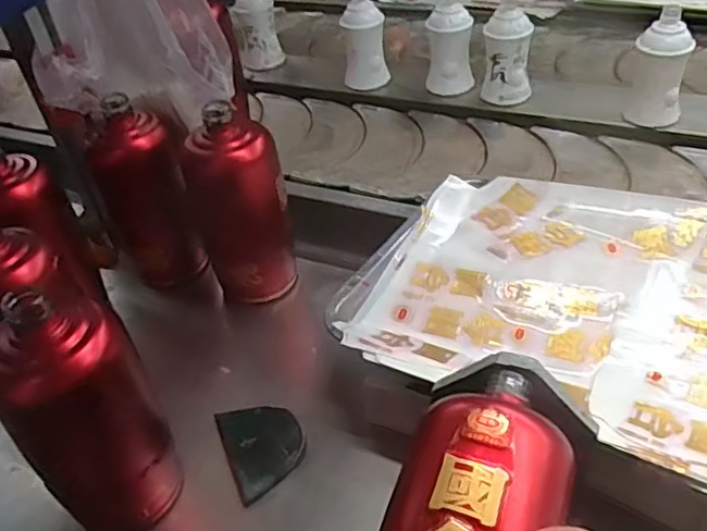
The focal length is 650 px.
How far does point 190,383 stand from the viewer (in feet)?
1.95

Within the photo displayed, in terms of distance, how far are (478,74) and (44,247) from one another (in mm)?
572

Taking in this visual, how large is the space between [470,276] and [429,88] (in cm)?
38.0

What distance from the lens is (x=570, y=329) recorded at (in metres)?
0.49

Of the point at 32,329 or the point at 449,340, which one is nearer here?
the point at 32,329

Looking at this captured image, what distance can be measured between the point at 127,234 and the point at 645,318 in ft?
1.58

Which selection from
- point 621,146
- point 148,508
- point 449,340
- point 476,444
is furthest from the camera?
point 621,146

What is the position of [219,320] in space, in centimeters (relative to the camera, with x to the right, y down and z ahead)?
(-12.8, 5.2, 61.6)

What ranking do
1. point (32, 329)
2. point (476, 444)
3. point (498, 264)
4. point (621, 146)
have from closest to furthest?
point (476, 444)
point (32, 329)
point (498, 264)
point (621, 146)

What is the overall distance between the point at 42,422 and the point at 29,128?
70.1 cm

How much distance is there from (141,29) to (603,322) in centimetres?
43.9

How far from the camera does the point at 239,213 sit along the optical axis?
1.864ft

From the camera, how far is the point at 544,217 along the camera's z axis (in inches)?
23.20

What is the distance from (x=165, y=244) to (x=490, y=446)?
0.44m

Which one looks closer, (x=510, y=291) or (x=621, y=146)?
(x=510, y=291)

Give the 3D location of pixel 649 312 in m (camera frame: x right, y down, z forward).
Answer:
(0.225, 0.036, 0.492)

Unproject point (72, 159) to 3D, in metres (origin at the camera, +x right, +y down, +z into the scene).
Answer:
(-0.292, -0.110, 0.674)

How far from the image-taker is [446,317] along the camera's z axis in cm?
51.0

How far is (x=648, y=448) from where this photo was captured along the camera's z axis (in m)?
0.38

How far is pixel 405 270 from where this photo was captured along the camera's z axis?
1.814ft

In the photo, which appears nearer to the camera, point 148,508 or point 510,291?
point 148,508

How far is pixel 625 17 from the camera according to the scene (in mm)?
954

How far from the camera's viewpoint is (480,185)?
0.63 m
